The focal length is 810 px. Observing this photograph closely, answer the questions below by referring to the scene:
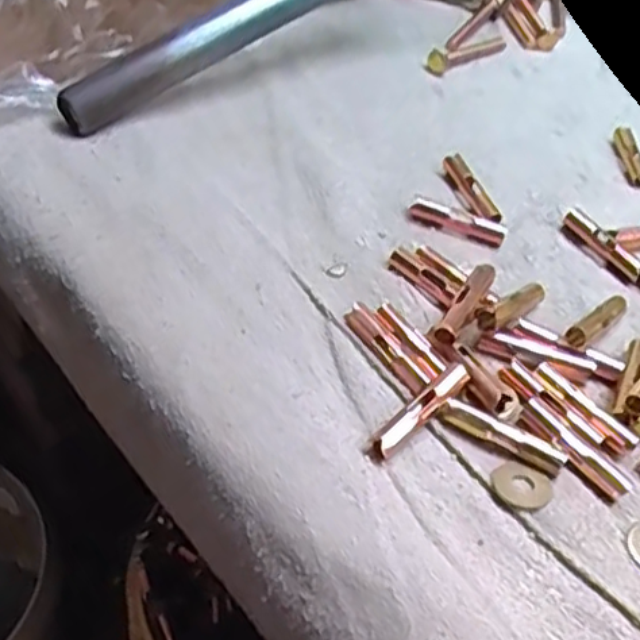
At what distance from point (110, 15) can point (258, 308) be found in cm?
20.9

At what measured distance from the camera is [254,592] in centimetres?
28.8

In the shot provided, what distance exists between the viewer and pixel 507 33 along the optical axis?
1.804 ft

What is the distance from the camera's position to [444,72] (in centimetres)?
51.4

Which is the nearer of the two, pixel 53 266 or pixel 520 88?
pixel 53 266

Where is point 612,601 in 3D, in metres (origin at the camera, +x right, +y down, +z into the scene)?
(0.097, 0.093, 0.262)

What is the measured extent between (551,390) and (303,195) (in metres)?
0.158

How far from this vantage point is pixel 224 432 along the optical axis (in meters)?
0.300

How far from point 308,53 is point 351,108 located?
72 millimetres

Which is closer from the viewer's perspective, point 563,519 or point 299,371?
point 563,519

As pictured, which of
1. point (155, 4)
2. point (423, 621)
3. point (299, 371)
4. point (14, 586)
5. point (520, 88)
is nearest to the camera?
point (423, 621)

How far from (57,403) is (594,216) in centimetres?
51.3

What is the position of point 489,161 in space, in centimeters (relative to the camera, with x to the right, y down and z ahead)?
(9.2, -8.6, 44.0)

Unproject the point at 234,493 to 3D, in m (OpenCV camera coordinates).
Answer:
(-0.031, 0.063, 0.292)

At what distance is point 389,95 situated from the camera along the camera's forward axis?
490 millimetres

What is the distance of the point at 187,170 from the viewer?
1.327ft

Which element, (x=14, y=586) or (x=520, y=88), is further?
(x=14, y=586)

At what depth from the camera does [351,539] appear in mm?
269

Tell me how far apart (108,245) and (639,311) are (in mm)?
244

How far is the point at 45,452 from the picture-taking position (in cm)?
73.6

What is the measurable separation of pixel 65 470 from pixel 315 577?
1.774 ft

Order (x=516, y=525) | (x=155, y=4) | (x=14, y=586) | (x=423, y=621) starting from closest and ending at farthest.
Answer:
(x=423, y=621) < (x=516, y=525) < (x=155, y=4) < (x=14, y=586)

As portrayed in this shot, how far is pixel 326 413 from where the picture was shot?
1.001 feet
